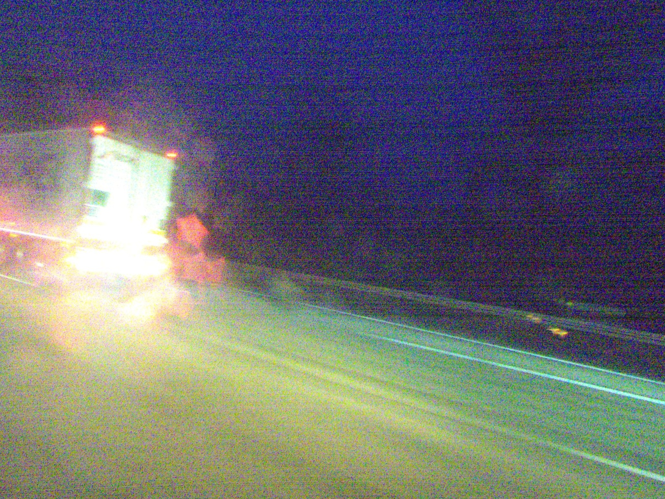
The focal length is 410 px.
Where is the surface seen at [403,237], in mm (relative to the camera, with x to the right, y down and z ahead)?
(4864, -756, 28226)

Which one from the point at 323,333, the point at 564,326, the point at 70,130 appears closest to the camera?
the point at 323,333

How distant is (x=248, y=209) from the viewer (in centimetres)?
2924

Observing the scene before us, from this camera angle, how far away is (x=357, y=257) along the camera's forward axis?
87.2 feet

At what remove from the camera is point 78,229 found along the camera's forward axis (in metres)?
10.4

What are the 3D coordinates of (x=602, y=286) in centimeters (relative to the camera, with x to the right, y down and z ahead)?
(1601, 212, 2431)

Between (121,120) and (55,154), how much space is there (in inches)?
116

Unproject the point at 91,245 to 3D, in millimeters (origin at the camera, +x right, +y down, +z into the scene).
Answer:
(-5951, -95, 10145)

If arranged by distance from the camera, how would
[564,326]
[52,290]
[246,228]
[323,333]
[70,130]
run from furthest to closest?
1. [246,228]
2. [564,326]
3. [70,130]
4. [52,290]
5. [323,333]

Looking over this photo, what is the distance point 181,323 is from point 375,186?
82.2ft

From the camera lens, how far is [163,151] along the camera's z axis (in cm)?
1136

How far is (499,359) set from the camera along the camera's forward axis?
326 inches

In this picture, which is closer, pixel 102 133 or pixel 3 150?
pixel 102 133

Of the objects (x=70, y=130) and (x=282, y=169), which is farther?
(x=282, y=169)

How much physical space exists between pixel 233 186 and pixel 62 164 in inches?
980

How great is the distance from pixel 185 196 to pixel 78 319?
5.95 meters

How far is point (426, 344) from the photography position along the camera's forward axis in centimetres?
868

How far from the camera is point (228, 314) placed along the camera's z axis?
923 cm

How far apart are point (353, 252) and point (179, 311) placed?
1747cm

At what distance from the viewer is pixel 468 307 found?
14696 millimetres

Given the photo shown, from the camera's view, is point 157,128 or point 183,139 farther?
point 183,139

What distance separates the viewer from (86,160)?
10.5 m

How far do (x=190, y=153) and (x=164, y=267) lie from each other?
3300 millimetres
